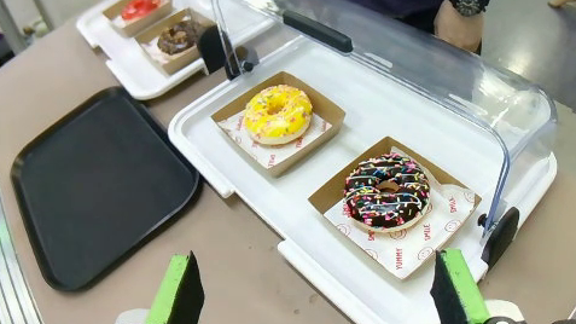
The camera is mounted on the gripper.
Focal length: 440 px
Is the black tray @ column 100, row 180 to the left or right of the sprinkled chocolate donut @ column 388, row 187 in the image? left
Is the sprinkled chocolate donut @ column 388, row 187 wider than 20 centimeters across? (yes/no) no
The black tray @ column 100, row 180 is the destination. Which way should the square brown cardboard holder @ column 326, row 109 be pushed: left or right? left
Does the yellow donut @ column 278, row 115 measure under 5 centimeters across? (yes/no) no
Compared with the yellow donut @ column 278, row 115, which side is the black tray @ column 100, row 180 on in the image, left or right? left
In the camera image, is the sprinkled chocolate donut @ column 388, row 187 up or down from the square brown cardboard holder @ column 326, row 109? down
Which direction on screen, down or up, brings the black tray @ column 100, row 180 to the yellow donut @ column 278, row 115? up
